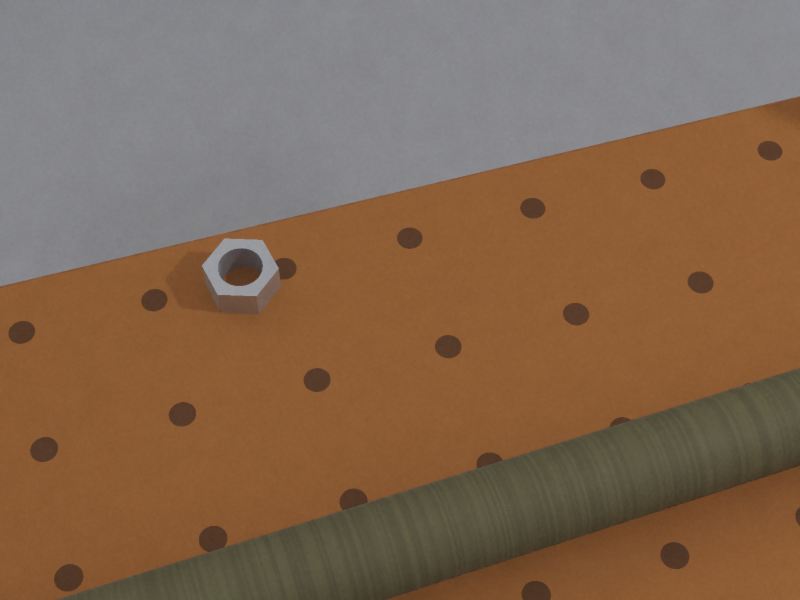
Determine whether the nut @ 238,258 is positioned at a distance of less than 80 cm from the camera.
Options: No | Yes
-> Yes
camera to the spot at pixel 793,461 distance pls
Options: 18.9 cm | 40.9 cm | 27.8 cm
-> 40.9 cm
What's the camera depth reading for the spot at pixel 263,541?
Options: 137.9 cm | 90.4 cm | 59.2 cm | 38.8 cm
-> 38.8 cm
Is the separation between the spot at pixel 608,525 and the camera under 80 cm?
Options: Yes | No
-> Yes
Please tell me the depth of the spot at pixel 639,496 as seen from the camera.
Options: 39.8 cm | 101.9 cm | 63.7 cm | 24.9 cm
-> 39.8 cm
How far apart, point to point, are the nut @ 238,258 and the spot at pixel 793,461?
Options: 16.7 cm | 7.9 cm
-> 16.7 cm
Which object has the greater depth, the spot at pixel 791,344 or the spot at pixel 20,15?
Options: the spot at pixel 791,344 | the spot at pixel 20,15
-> the spot at pixel 20,15
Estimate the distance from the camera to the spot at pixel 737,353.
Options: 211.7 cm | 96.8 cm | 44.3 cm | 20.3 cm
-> 44.3 cm
